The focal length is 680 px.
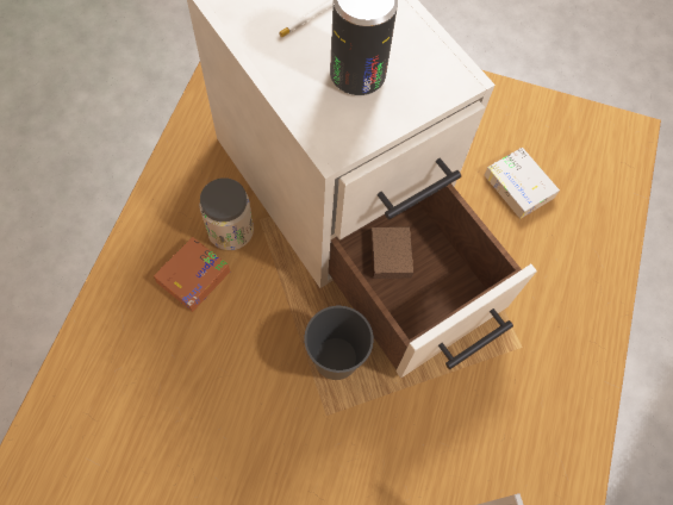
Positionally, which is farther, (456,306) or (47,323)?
(47,323)

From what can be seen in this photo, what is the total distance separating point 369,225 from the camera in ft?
3.507

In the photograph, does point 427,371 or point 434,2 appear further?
point 434,2

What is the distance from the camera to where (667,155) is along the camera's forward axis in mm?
1921

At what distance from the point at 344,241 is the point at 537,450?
1.350 ft

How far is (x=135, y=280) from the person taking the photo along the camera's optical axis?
1034 mm

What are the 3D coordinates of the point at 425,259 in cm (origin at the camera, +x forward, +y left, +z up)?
(105.0, -13.8, -1.0)

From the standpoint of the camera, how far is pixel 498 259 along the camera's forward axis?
94.9cm

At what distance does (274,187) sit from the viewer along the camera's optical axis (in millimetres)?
962

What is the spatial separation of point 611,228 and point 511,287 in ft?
1.053

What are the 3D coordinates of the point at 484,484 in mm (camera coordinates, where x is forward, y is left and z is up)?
(934, -202, -317)

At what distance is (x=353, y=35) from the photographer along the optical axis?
2.262 ft

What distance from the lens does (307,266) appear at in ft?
3.398

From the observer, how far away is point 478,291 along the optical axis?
1.031 meters

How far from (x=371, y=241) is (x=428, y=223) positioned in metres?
0.098

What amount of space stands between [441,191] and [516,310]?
0.219m

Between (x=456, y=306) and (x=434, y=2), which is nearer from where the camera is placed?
(x=456, y=306)
